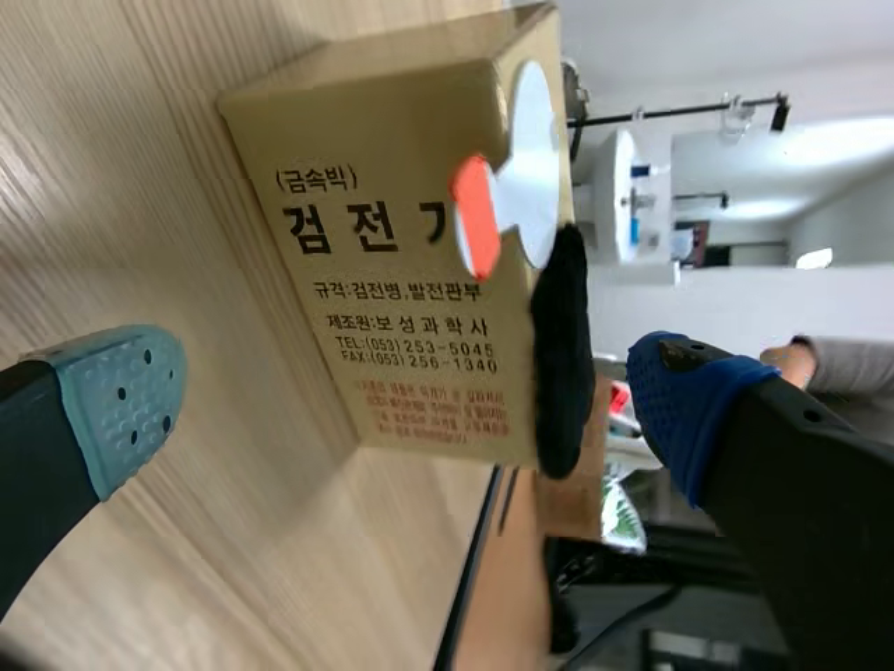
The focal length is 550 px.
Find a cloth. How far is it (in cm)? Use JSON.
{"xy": [559, 348], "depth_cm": 21.0}
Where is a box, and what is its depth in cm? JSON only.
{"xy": [405, 295], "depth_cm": 21.2}
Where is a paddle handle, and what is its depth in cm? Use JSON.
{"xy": [477, 229], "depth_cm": 13.9}
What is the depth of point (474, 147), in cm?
16.6
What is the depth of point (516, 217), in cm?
17.1
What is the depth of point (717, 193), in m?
2.784
